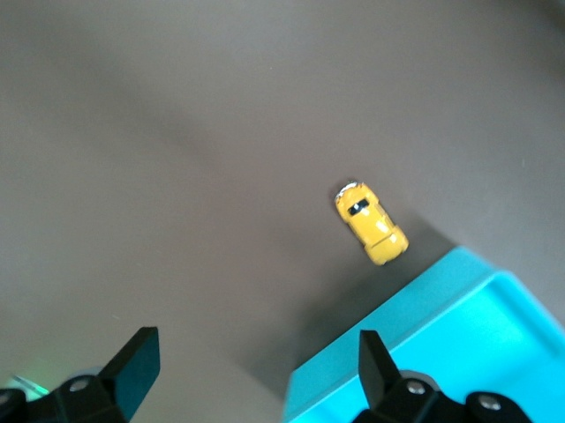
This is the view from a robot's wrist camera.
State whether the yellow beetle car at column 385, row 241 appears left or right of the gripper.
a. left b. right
b
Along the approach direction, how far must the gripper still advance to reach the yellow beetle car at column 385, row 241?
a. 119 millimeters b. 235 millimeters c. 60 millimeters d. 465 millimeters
b
